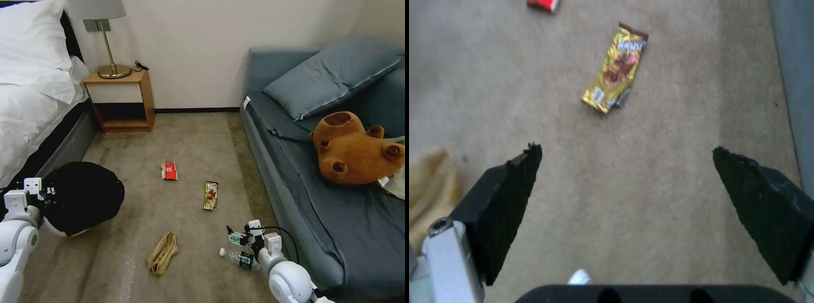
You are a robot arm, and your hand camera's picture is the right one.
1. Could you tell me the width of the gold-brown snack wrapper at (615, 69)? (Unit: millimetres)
73 mm
